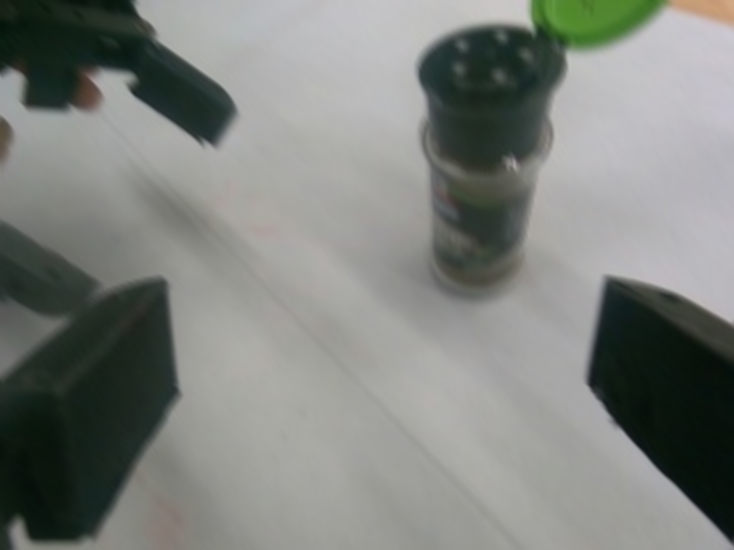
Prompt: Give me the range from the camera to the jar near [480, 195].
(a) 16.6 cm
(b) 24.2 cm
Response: a

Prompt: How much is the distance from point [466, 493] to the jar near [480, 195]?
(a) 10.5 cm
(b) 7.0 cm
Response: a

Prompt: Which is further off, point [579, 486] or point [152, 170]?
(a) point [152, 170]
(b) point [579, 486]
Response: a

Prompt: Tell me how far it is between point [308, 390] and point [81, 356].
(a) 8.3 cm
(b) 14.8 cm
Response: b

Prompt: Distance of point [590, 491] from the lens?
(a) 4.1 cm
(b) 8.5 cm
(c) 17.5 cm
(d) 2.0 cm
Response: c

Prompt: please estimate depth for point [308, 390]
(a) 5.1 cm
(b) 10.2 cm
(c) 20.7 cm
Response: c

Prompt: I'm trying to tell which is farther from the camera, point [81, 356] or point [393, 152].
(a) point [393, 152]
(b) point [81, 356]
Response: a

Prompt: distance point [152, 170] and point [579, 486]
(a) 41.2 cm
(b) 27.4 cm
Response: b

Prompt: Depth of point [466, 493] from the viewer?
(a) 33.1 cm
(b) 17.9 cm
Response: b

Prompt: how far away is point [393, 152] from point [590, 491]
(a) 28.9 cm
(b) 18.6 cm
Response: b

